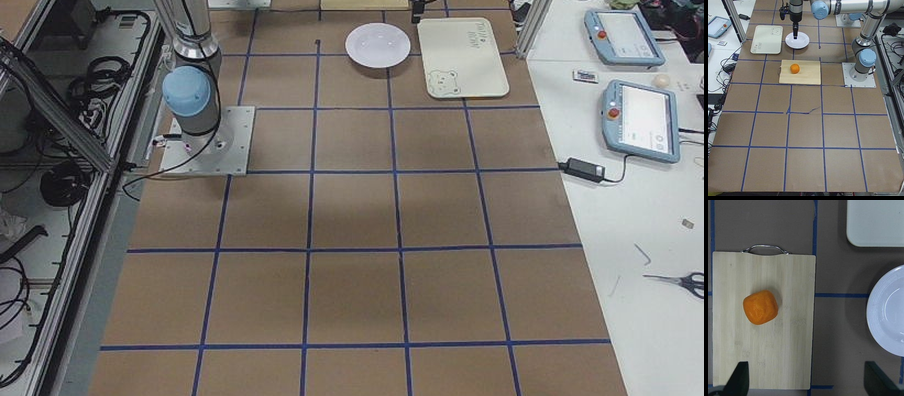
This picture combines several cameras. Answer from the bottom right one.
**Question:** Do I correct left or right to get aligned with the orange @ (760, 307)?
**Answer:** From what I can see, left.

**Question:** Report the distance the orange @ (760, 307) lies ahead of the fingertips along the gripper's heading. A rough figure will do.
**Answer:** Approximately 0.23m.

